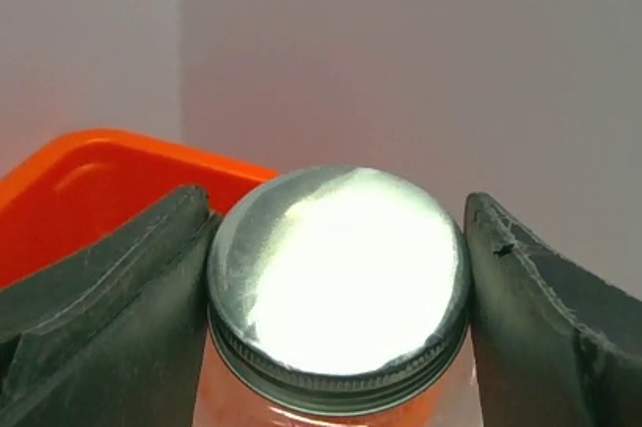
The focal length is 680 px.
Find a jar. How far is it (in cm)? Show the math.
Location: (338, 396)
Opposite edges: (209, 330), (466, 330)
Size in pixels = 466 - 209 = 257 px
Real size ~ 4.7 cm
Distance from the camera = focal length * real size / size in pixels = 680 * 4.7 / 257 = 12.4 cm
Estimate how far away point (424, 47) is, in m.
0.58
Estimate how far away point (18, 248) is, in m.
0.46
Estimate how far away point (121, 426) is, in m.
0.09
